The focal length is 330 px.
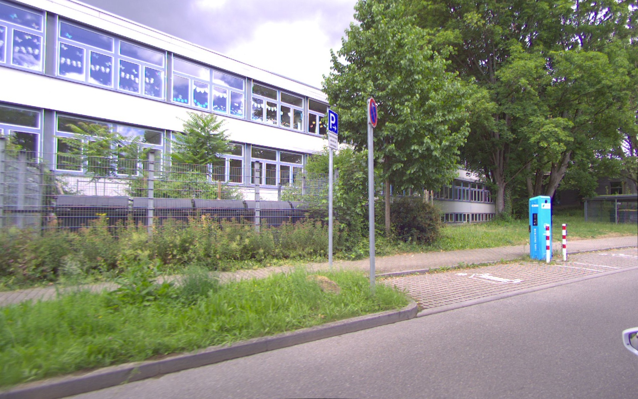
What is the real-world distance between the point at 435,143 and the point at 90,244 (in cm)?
783

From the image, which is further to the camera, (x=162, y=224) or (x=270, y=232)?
(x=270, y=232)

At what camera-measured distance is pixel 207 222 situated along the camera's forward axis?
7.12 meters

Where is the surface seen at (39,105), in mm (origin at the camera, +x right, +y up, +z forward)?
(-11367, 3744, 13202)

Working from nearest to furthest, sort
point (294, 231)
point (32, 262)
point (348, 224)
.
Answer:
point (32, 262)
point (294, 231)
point (348, 224)

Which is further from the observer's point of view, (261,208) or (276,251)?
(261,208)

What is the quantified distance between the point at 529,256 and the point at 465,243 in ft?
7.47

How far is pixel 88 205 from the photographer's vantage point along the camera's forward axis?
268 inches

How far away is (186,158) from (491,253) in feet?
36.9

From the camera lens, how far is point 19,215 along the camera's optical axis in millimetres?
7230

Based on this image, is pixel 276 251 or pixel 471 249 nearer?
pixel 276 251

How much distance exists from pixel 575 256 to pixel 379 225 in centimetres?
574

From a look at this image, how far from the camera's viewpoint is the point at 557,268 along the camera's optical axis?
7.79 meters

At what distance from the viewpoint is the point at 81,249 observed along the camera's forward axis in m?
5.94

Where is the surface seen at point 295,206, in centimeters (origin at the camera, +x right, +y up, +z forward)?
(-71, -13, 897)

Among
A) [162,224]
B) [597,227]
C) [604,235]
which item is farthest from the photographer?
[597,227]

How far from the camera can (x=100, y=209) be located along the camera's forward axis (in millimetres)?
6936

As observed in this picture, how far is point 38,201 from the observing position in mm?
8707

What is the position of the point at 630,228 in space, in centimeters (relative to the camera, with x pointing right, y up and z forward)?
(1717, -145, 1817)

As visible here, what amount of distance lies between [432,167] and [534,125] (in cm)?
1173

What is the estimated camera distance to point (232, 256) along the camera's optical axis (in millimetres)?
7372

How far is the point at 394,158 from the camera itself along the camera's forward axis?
9.42 meters

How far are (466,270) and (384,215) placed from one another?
3364 millimetres
